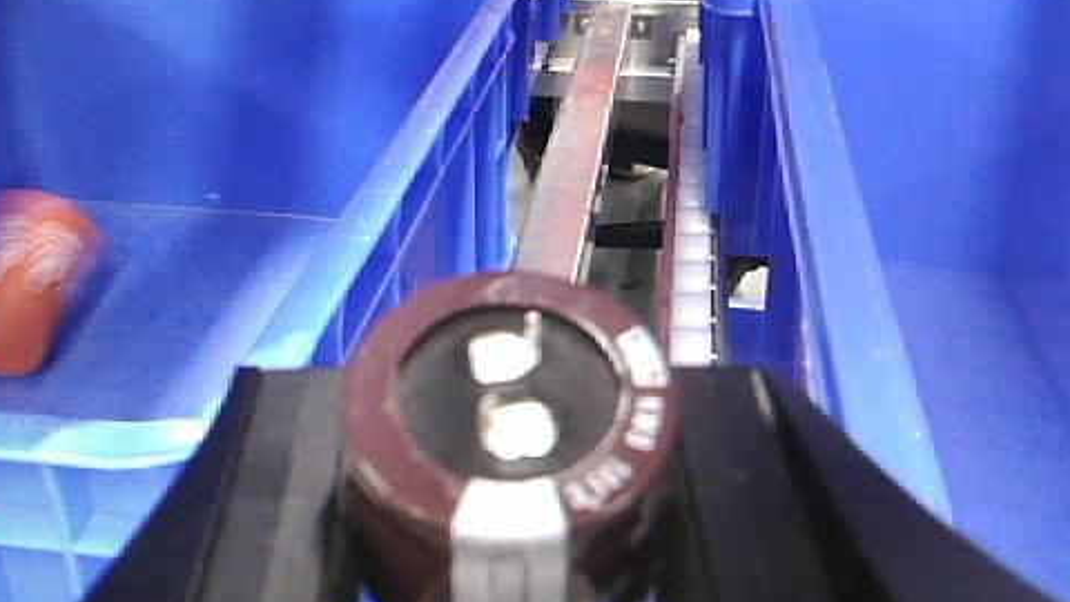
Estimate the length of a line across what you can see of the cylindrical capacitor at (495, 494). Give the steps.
Actual span ≈ 2.5 cm
Edge pixels: (346, 494), (656, 494)
Span in pixels = 656 - 346 = 310 px
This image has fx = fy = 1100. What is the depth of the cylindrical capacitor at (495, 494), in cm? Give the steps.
Distance from the camera = focal length · actual span / span in pixels = 1100 · 2.5 / 310 = 8.9 cm
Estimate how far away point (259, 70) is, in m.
0.626
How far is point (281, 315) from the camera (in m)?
0.279
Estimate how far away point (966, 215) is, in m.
0.603
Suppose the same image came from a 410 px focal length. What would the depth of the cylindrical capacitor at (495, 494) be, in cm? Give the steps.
Distance from the camera = focal length · actual span / span in pixels = 410 · 2.5 / 310 = 3.3 cm
